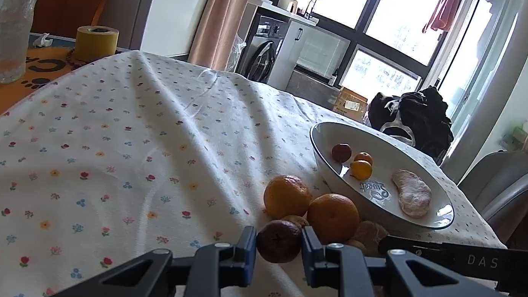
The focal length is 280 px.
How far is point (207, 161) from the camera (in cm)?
24.9
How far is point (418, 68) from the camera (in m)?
2.511
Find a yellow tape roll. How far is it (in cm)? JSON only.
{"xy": [96, 41], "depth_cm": 36.2}
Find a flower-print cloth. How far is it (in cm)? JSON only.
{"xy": [138, 151], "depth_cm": 23.5}
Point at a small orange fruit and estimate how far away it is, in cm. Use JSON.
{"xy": [286, 193], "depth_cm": 22.3}
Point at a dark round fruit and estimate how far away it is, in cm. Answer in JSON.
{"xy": [279, 240], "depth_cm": 13.3}
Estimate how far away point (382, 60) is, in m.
2.638
